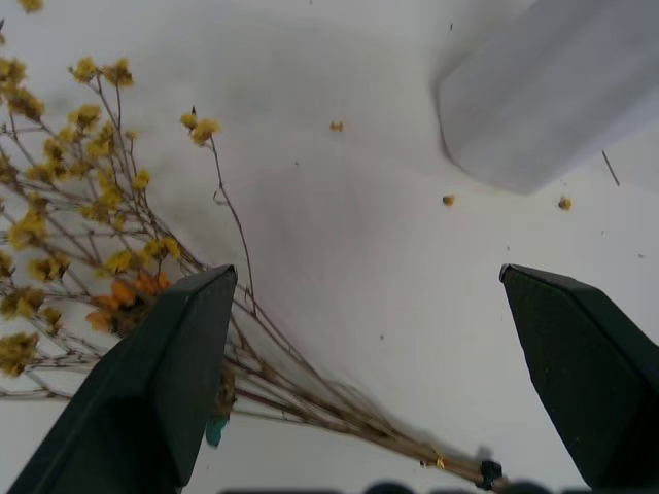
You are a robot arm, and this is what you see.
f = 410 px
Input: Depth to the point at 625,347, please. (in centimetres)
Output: I'd say 6.4 centimetres.
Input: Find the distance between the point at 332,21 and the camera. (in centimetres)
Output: 23.0 centimetres or so.
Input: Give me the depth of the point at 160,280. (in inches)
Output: Its depth is about 7.5 inches.
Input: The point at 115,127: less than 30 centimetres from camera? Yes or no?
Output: yes
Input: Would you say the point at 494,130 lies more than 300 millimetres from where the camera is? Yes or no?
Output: no
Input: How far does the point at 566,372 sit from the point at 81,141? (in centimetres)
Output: Estimated: 21.6 centimetres.
